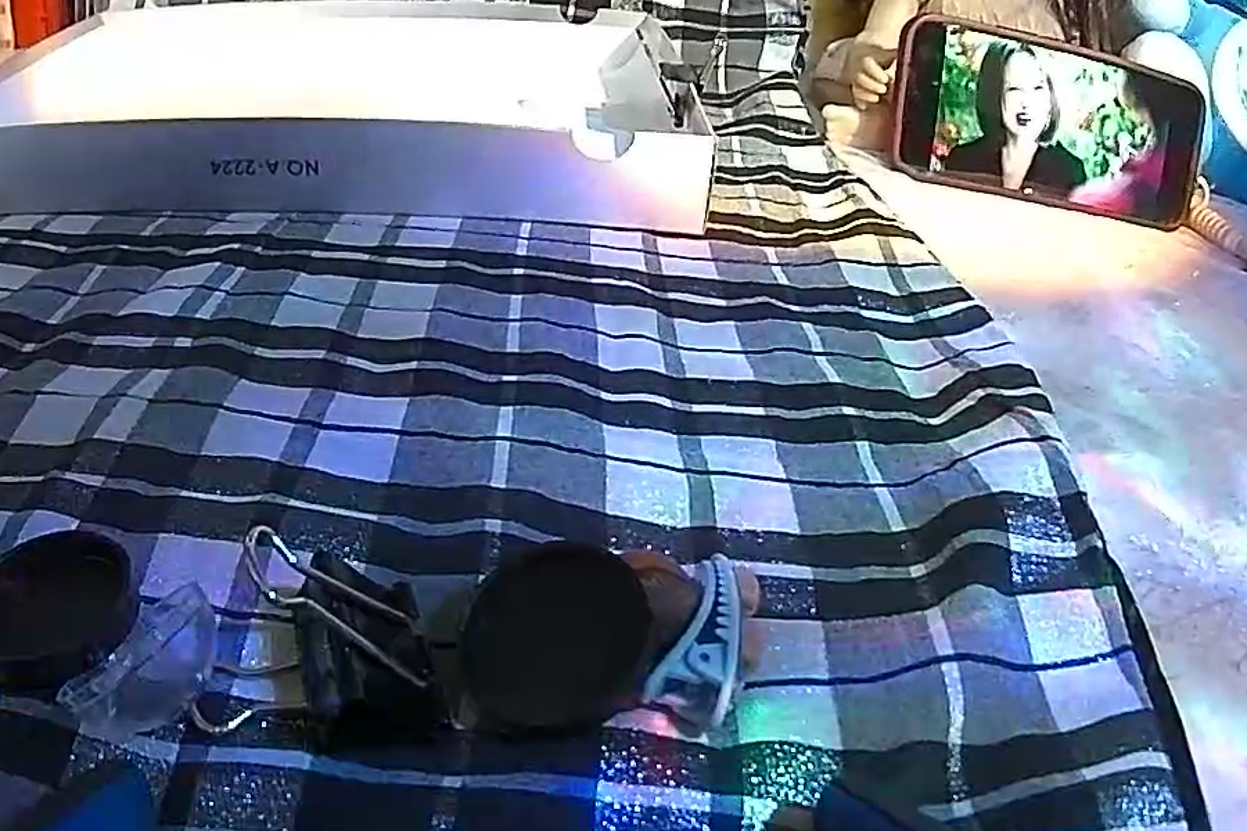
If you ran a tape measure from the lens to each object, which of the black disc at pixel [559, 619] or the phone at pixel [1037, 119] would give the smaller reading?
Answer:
the black disc
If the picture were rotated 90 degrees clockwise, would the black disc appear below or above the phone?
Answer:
above
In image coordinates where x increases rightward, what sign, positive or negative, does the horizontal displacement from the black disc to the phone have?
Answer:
positive
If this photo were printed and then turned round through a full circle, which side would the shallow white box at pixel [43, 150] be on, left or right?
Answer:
left
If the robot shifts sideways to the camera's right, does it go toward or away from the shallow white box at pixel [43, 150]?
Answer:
away from
